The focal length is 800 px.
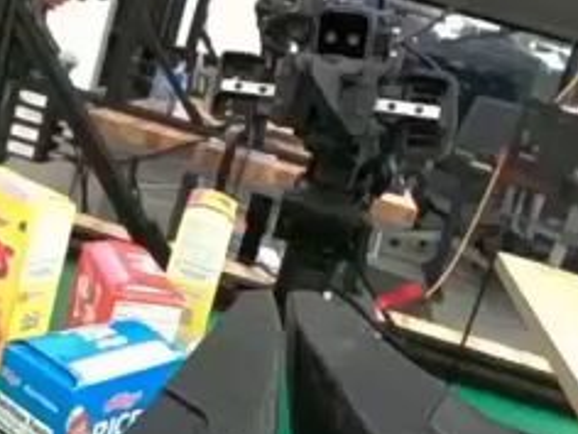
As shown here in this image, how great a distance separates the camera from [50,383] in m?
0.299

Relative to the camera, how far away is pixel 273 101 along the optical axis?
608 mm

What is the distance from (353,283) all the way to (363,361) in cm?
73.3

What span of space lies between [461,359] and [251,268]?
23.0 cm

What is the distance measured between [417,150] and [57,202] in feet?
0.868

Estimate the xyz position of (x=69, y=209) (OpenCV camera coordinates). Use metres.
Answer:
(-0.148, -0.005, 0.526)

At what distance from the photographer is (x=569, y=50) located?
14.622 ft

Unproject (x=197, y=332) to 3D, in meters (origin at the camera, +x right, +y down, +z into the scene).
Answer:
(-0.075, 0.091, 0.637)

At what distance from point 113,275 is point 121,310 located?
0.87 inches

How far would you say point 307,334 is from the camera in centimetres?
9.1

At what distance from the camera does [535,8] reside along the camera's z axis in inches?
174.17

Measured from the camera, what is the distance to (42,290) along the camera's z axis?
1.739ft

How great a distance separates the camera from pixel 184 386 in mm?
77

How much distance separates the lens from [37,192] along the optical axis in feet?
1.690

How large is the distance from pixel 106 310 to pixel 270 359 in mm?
330

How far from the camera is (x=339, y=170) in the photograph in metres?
0.704

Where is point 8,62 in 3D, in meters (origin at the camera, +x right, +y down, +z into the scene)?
(-0.280, -0.154, 0.770)

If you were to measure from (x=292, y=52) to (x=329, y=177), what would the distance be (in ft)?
0.470
